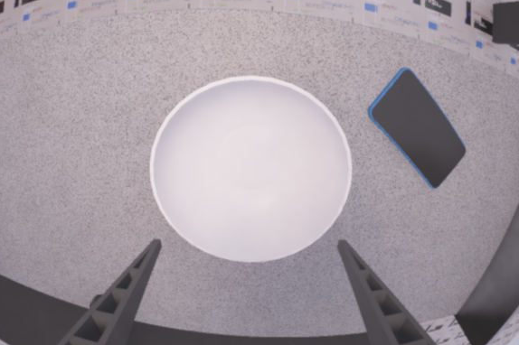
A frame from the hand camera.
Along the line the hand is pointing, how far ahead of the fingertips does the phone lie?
Looks like 15.2 centimeters.

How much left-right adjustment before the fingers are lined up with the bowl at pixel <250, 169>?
Maybe 0.1 centimeters to the right.

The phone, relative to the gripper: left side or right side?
For the phone, it's right.

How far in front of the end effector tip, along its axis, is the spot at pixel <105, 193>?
About 16.8 centimeters.

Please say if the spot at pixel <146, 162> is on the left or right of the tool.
Hmm, left.

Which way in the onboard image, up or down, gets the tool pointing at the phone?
Up, toward the phone.

